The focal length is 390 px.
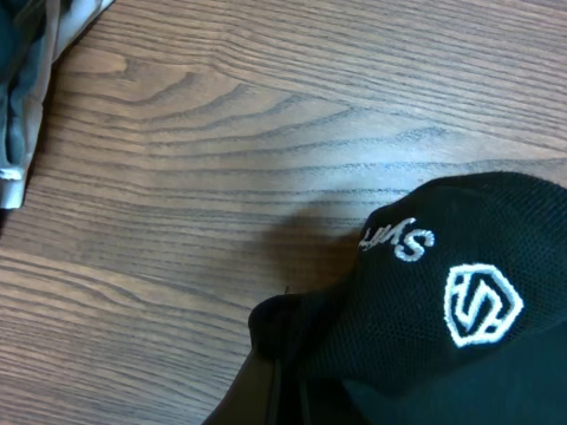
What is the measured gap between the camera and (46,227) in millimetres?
222

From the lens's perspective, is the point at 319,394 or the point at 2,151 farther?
the point at 2,151

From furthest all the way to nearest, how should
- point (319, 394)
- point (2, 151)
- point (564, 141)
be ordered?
point (564, 141), point (2, 151), point (319, 394)

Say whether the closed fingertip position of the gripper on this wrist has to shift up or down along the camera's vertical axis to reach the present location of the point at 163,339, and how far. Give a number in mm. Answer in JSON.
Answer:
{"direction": "down", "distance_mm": 39}

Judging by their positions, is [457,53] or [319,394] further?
[457,53]

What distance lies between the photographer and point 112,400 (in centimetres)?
22.0

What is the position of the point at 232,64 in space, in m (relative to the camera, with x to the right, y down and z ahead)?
(-0.029, -0.085, 0.221)

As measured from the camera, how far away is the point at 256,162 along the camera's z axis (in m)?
0.22

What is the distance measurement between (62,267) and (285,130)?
15.0cm

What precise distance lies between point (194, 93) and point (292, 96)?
0.06 m

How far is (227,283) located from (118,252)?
2.55 inches

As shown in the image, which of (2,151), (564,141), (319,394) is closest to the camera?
(319,394)

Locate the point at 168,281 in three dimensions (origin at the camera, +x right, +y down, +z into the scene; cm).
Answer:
(-6.6, 3.9, 22.0)

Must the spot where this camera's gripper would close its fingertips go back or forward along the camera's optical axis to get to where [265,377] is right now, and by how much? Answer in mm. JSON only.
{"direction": "back", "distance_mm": 27}

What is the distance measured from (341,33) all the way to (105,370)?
0.24 m

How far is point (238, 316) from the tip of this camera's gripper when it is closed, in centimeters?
12.9

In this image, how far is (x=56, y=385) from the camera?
0.22 meters

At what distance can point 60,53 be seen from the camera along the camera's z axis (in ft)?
0.70

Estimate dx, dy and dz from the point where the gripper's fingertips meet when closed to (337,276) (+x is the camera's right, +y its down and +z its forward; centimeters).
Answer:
(2.9, 0.3, 12.3)

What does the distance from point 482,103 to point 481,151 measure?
0.03 metres

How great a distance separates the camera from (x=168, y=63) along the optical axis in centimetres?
22.1

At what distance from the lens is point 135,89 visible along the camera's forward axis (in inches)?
8.72

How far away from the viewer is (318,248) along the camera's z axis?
21.8 centimetres

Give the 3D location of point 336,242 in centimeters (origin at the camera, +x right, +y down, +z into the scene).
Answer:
(3.0, 1.7, 21.8)

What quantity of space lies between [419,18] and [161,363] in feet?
0.81

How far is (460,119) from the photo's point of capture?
8.56 inches
